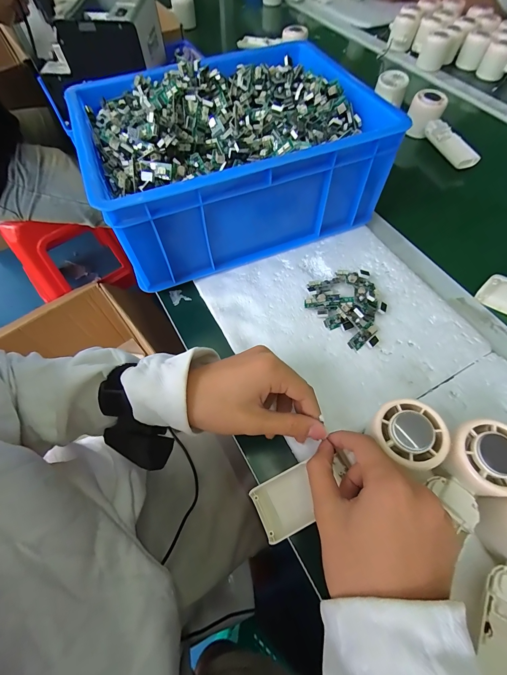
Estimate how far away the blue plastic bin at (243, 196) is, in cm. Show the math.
Edges: (88, 199), (410, 119)
Physical span ≈ 43.4 cm
Span in pixels = √((410 − 88)² + (199 − 119)²) = 332 px
Focal length ≈ 300 px
Depth = focal length × physical span ÷ span in pixels = 300 × 43.4 ÷ 332 = 39.2 cm
